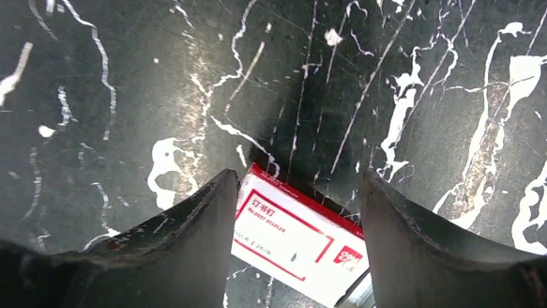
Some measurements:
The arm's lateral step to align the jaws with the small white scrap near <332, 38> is 1.4 cm to the right.
